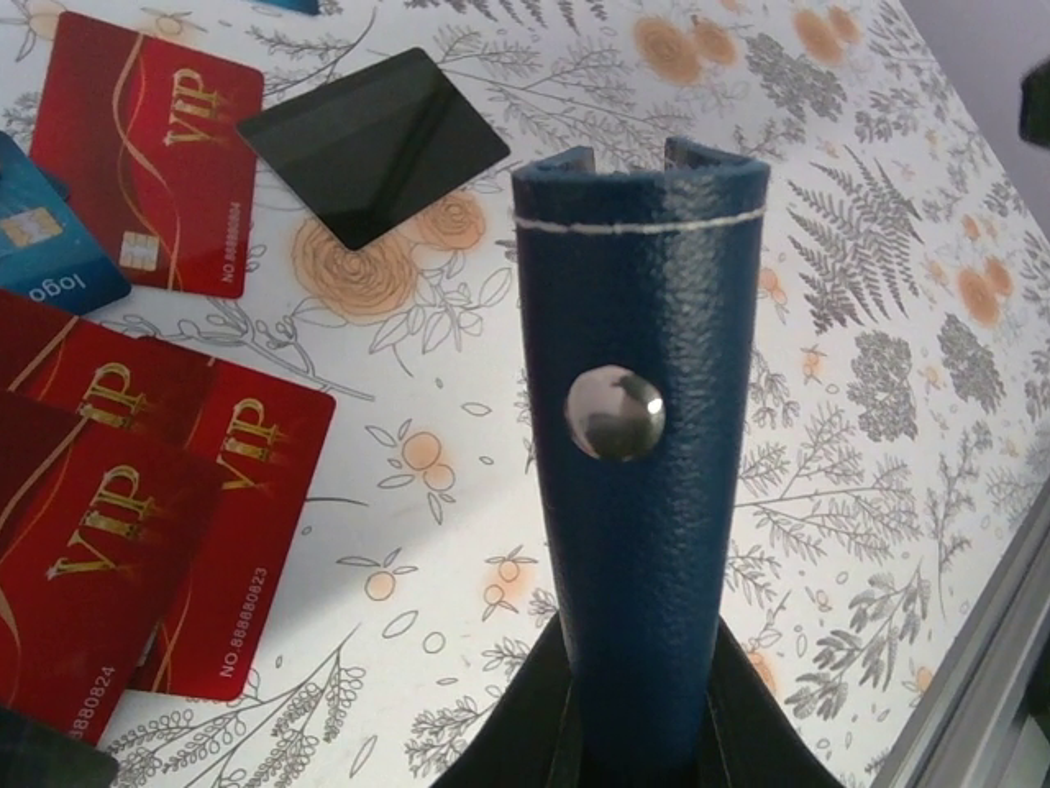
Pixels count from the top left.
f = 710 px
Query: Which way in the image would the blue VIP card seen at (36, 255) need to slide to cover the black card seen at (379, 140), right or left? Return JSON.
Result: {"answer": "right"}
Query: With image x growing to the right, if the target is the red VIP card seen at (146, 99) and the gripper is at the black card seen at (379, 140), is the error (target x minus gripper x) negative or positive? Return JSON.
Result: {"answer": "negative"}
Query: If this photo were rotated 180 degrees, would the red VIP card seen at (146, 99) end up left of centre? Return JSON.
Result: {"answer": "no"}
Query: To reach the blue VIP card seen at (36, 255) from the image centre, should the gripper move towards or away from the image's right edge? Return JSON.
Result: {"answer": "away from"}
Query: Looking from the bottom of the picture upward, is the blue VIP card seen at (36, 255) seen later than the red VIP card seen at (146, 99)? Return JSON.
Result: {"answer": "no"}
